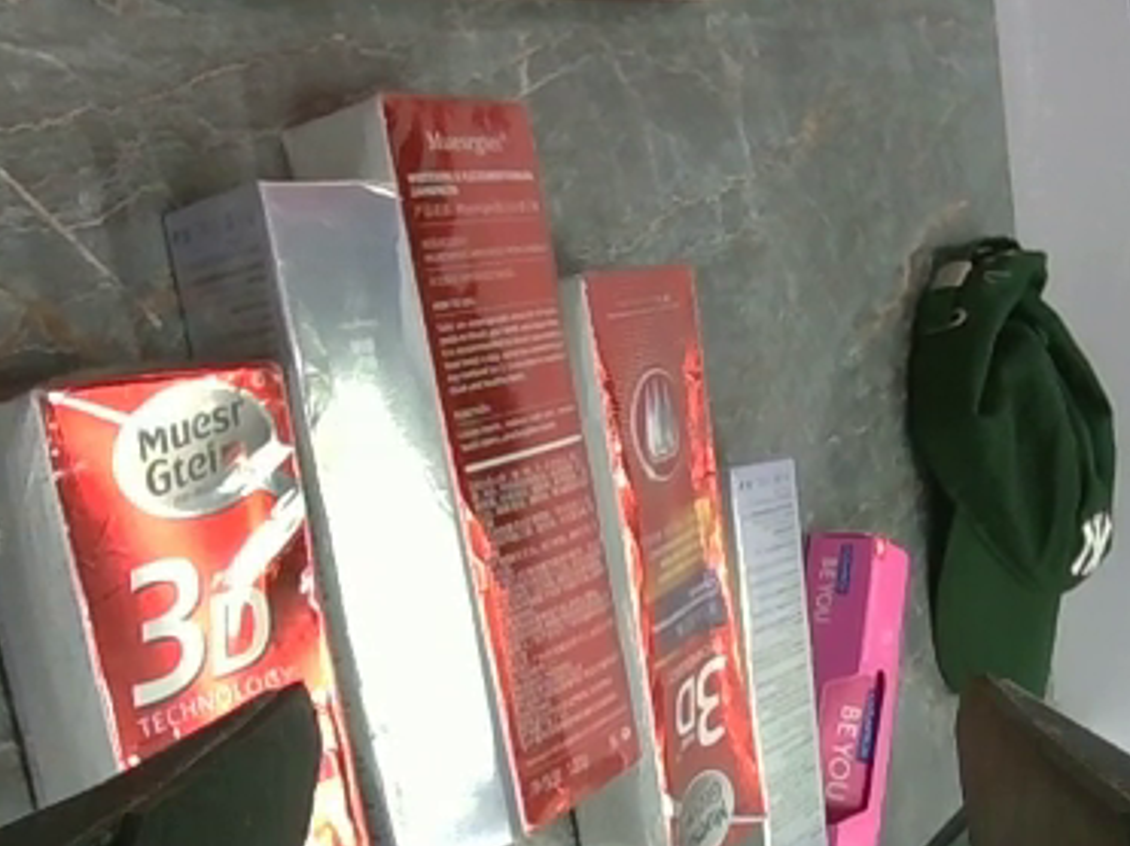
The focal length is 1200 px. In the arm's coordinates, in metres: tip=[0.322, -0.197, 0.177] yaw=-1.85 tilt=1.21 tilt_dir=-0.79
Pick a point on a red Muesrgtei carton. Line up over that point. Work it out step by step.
Red Muesrgtei carton: pixel (132, 503)
Spot straight below the gripper: (97, 691)
Error right in the image ≈ 0.005 m
Error up in the image ≈ 0.037 m
Image right, in the arm's axes = (cos(yaw), sin(yaw)) = (cos(-1.85), sin(-1.85)) = (-0.276, -0.961)
Image up, in the arm's axes = (-sin(yaw), cos(yaw)) = (0.961, -0.276)
Move = error right × image right + error up × image up = 0.005 × (-0.276, -0.961) + 0.037 × (0.961, -0.276) = (0.034, -0.015) m
New position = tip + move = (0.322, -0.197) + (0.034, -0.015) = (0.356, -0.212) m
Distance to move = √(0.034² + (-0.015)²) = 0.037 m
Lined up before the move (within 0.02 m)? 0.037 ≥ 0.02, so no
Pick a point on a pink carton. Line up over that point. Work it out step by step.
Pink carton: pixel (857, 573)
Spot straight below the gripper: (97, 691)
Error right in the image ≈ 0.345 m
Error up in the image ≈ 0.041 m
Image right, in the arm's axes = (cos(yaw), sin(yaw)) = (cos(-1.85), sin(-1.85)) = (-0.276, -0.961)
Image up, in the arm's axes = (-sin(yaw), cos(yaw)) = (0.961, -0.276)
Move = error right × image right + error up × image up = 0.345 × (-0.276, -0.961) + 0.041 × (0.961, -0.276) = (-0.056, -0.343) m
New position = tip + move = (0.322, -0.197) + (-0.056, -0.343) = (0.266, -0.540) m
Distance to move = √((-0.056)² + (-0.343)²) = 0.348 m
Lined up before the move (within 0.02 m)? 0.348 ≥ 0.02, so no
